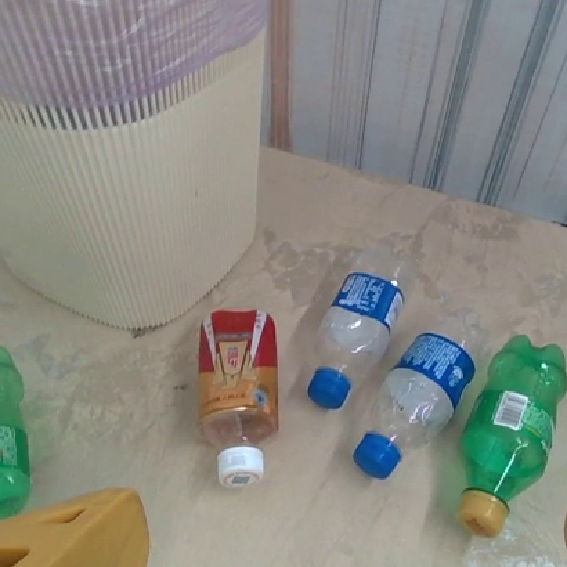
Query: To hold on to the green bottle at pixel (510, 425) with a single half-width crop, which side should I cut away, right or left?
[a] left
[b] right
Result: a
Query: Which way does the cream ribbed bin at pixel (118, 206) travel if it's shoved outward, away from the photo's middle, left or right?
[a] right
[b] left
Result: b
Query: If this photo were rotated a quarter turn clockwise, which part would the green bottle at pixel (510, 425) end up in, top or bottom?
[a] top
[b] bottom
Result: b
